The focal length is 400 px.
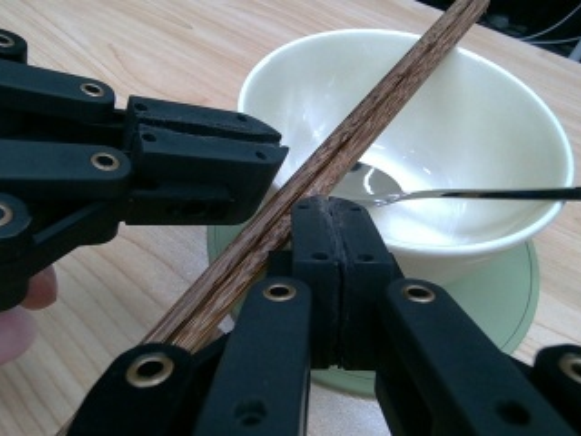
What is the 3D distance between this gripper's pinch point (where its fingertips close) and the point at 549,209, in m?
0.071

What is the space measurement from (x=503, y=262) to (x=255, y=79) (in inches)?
5.56

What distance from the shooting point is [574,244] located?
20.1 cm

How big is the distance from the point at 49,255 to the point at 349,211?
0.062 metres

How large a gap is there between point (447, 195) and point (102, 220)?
0.396 feet

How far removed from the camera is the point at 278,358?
0.175 feet

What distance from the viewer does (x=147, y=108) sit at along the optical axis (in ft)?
0.313

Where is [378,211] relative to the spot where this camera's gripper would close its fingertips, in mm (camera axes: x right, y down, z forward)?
(33, -10, 78)

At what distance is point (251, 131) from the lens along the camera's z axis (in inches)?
3.80

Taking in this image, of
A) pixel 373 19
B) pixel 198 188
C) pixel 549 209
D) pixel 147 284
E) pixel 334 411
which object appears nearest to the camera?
pixel 198 188

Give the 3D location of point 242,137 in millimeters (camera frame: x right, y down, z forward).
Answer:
(-12, -20, 97)

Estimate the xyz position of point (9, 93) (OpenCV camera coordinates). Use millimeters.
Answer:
(-62, -28, 88)

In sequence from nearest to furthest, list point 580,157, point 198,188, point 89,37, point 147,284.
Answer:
point 198,188
point 147,284
point 580,157
point 89,37

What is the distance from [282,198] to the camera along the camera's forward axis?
9.9cm

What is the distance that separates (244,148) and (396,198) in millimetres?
91

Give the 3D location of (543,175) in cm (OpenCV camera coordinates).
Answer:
(9.2, -1.6, 14.3)

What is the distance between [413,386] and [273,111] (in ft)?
0.435

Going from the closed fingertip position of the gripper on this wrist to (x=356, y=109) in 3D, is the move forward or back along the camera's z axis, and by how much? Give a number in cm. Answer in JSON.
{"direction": "forward", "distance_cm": 2.2}

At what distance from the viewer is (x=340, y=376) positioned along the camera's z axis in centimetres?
15.1

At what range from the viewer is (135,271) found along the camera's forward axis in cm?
17.6

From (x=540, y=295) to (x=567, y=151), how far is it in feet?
0.251

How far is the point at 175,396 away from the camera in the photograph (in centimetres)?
5.0

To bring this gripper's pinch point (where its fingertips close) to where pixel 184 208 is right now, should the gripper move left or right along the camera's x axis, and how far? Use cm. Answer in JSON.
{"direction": "left", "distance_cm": 3.6}

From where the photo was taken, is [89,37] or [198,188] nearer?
[198,188]

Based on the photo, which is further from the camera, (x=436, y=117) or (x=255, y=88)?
(x=436, y=117)

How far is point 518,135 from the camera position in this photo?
0.161 metres

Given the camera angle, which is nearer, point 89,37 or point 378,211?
point 378,211
